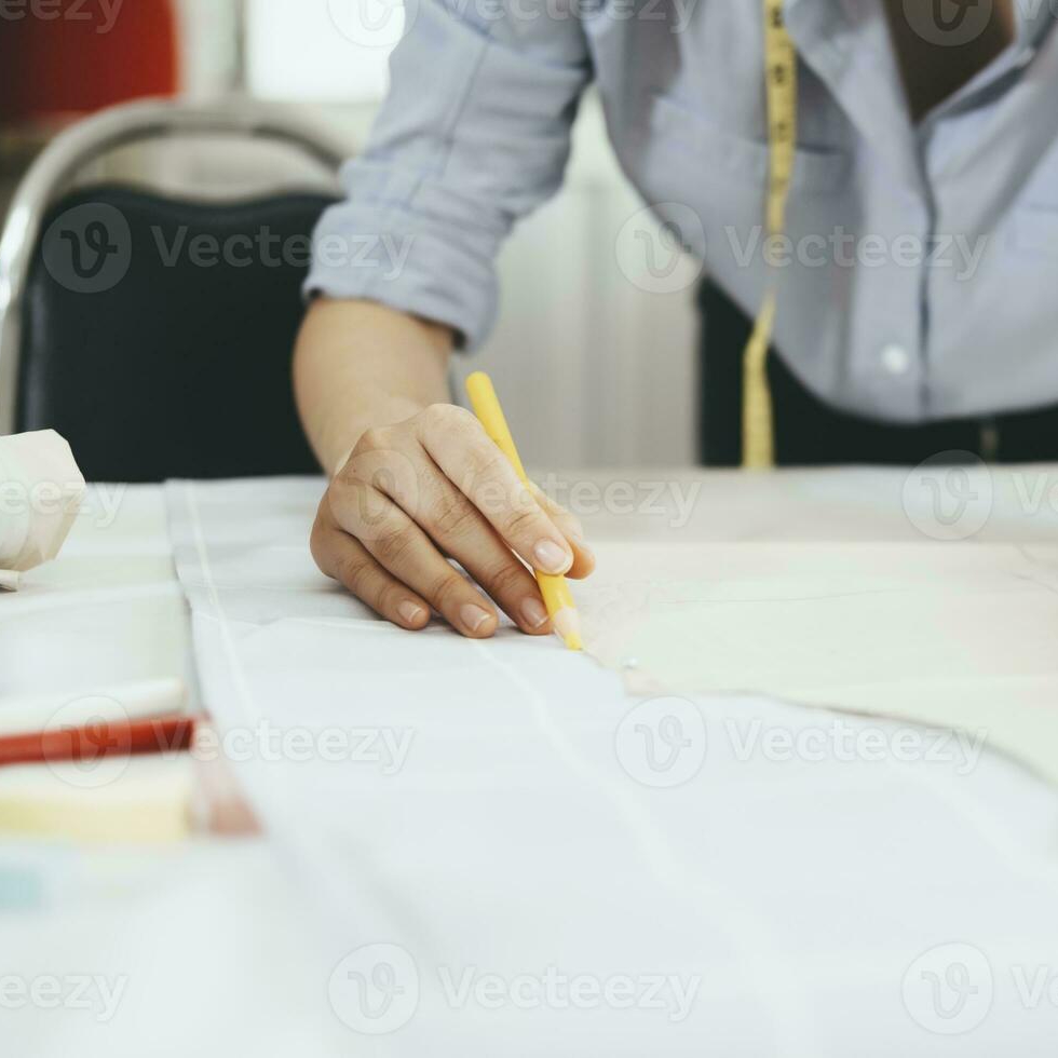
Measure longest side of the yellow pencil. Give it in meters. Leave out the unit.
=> 0.138
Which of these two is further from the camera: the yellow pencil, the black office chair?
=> black office chair
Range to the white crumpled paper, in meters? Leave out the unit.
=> 1.016
